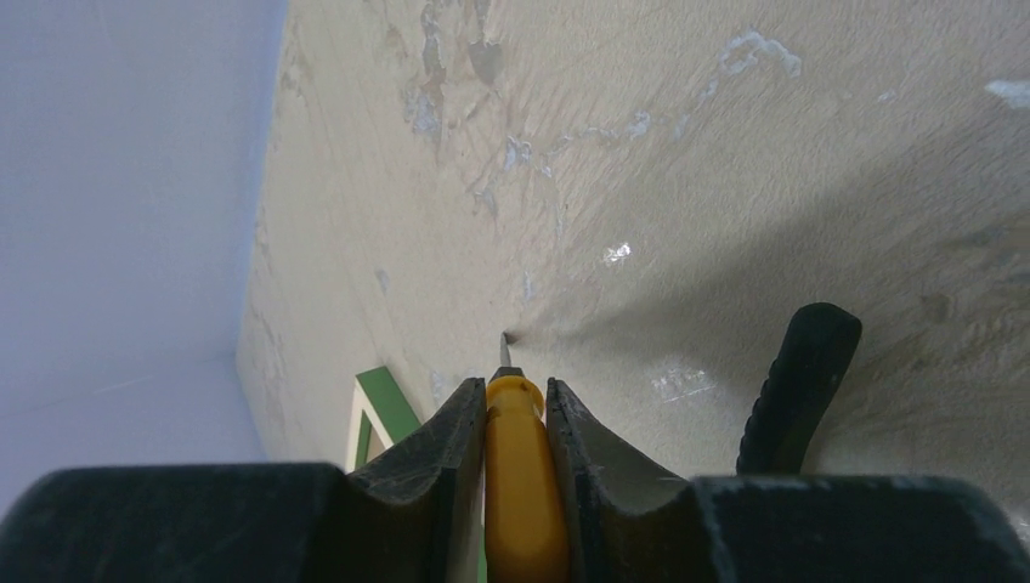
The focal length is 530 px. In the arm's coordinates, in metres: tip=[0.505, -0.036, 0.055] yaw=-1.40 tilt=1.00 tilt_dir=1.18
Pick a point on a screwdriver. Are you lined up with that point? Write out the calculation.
Screwdriver: at (527, 537)
Going straight down, the gripper lands at: (610, 356)
Offset right in the image ≈ 0.051 m (as if seen from straight overhead; perspective puts the point's pixel left of the landing spot)
Offset up in the image ≈ 0.009 m (as if seen from straight overhead; perspective puts the point's pixel below the landing spot)
Image right, in the arm's axes = (cos(yaw), sin(yaw)) = (cos(-1.40), sin(-1.40)) = (0.170, -0.985)
Image up, in the arm's axes = (-sin(yaw), cos(yaw)) = (0.985, 0.170)
Move = offset right · image right + offset up · image up = 0.051 · (0.170, -0.985) + 0.009 · (0.985, 0.170) = (0.018, -0.049) m
Goal = tip + move = (0.505, -0.036) + (0.018, -0.049) = (0.523, -0.085) m
Length of the move = √(0.018² + (-0.049)²) = 0.052 m
Lined up (within 0.02 m)? 0.052 ≥ 0.02, so no
